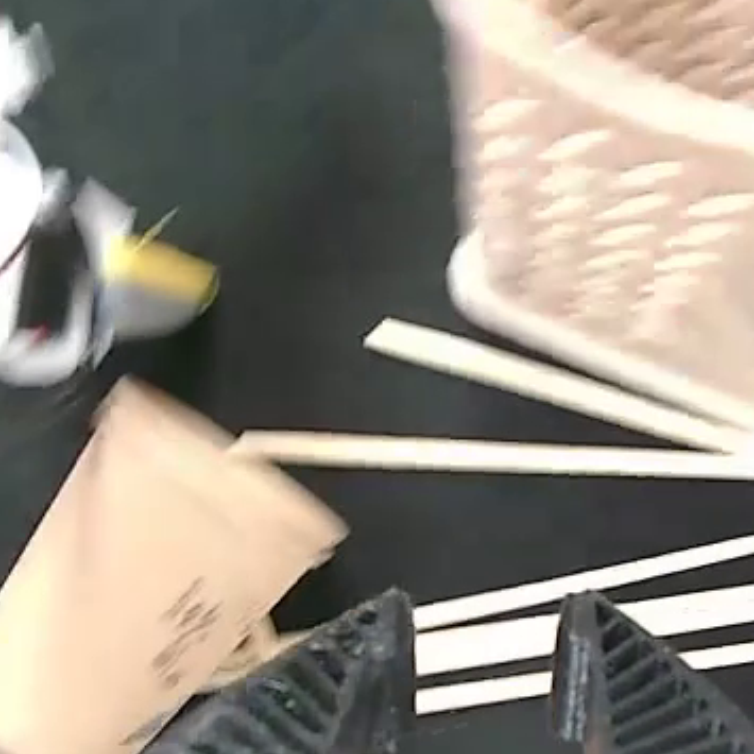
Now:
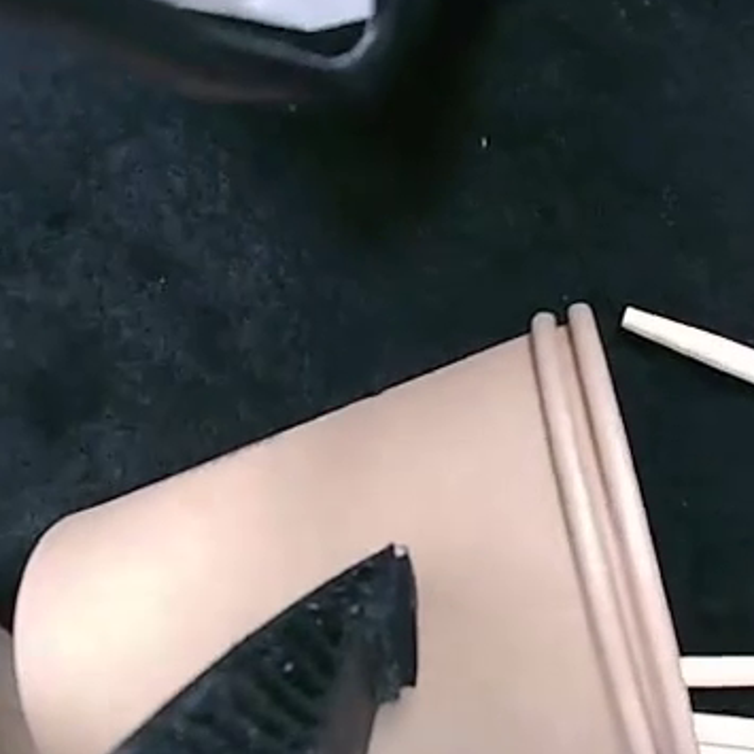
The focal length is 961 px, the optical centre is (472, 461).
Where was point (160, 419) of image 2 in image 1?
out of view
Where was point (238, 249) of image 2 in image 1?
[14, 423]
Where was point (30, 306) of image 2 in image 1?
out of view
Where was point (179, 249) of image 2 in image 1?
out of view
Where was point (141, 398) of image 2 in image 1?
out of view
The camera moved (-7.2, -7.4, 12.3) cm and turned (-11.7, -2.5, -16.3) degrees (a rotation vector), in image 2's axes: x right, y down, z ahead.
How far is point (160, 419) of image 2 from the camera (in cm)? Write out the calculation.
Match in image 1: out of view, so can't triangulate
Estimated depth ≈ 18.7 cm
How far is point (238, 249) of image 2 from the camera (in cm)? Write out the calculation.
Match in image 1: (14, 423)
Lens distortion: small
Corrected for the turn = (14, 423) rotated by (11.7, 2.5, 16.3) degrees = (103, 101)
Shift in y = 101 - 249 = -148 px
Pixels from centre = 101 - 461 = -360 px
Depth = (focal length * move down - pixels from centre * move ahead) / shift = (961 * (-7.4) - (-360) * 12.3) / (-148) = (-7111.4 - (-4428)) / (-148) = -2683.4 / (-148) = 18.1 cm
